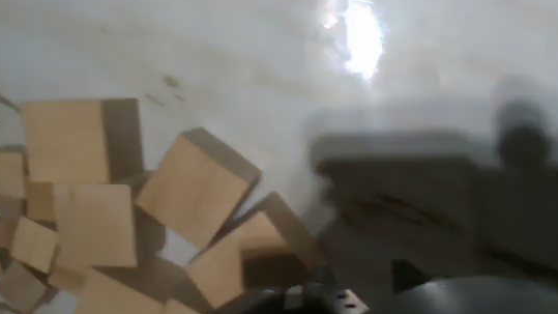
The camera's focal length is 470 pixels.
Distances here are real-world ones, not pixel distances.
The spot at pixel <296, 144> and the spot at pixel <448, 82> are 10.0 centimetres apart.
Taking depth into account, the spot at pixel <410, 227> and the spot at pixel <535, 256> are 7.7 centimetres apart.
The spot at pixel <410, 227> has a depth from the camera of 29.2 centimetres.
